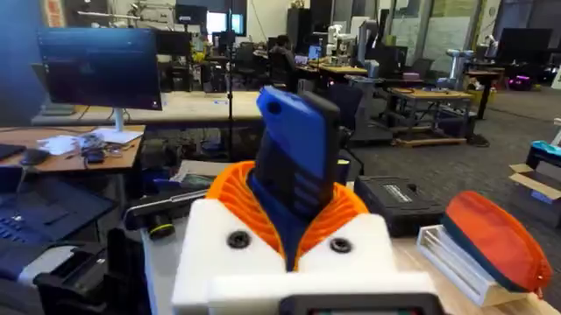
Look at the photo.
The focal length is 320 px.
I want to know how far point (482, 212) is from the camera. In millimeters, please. 659 mm
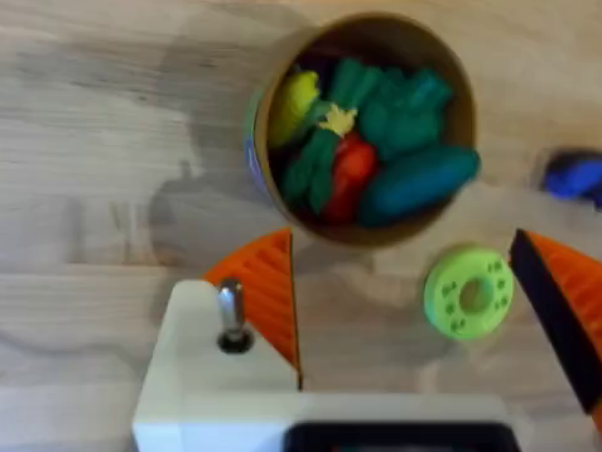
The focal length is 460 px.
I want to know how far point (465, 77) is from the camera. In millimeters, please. 275 mm
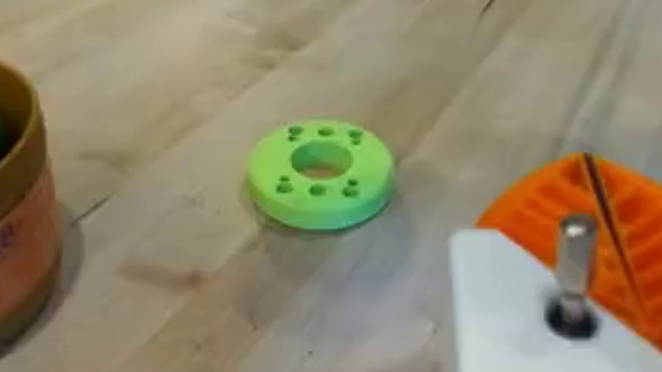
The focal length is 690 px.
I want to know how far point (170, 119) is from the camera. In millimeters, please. 492 mm
